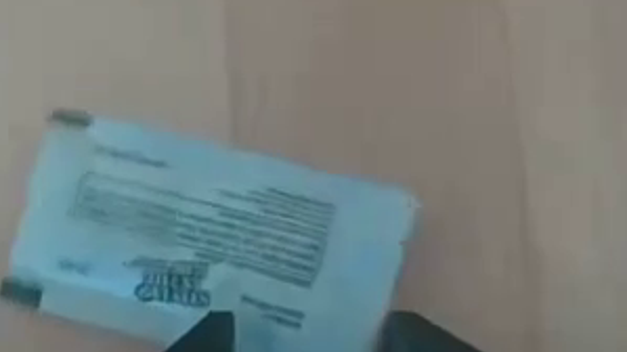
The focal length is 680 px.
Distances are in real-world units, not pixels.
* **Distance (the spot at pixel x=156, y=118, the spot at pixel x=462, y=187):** 2.1 inches
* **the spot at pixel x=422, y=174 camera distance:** 4.6 inches
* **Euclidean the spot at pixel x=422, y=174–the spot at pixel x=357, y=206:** 0.5 inches
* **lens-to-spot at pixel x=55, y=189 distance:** 4.4 inches
